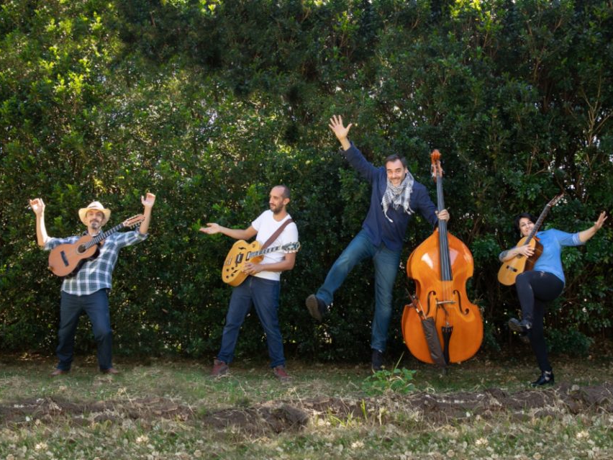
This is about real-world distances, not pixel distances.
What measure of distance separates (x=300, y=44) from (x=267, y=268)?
11.3 feet

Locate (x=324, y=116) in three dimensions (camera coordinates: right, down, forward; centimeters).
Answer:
(19, -120, 804)

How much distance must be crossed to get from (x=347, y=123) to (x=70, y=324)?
3369 millimetres

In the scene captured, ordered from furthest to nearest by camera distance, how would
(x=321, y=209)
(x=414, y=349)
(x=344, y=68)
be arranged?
(x=344, y=68)
(x=321, y=209)
(x=414, y=349)

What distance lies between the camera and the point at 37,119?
312 inches

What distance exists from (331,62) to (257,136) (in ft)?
4.90

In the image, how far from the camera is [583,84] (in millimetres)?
7418

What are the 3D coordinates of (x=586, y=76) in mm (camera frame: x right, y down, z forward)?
(2656, -1456, 7192)

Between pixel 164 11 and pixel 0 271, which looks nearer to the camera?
pixel 0 271

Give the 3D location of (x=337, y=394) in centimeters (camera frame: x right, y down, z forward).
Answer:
(25, 132, 610)

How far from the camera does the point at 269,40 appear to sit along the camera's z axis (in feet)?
30.1

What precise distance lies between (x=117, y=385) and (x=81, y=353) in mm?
1891

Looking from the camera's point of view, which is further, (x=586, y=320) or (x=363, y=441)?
(x=586, y=320)

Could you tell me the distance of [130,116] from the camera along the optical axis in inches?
312

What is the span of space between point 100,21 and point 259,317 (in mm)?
4166

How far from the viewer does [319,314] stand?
6402mm

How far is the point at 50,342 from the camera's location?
8211 millimetres

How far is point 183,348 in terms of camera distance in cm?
791

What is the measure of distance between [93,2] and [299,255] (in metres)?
4.08

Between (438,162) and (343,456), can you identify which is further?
(438,162)

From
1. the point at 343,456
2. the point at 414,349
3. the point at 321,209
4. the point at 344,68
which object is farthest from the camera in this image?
the point at 344,68

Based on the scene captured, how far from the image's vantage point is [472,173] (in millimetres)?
7186

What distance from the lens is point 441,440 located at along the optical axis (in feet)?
14.5
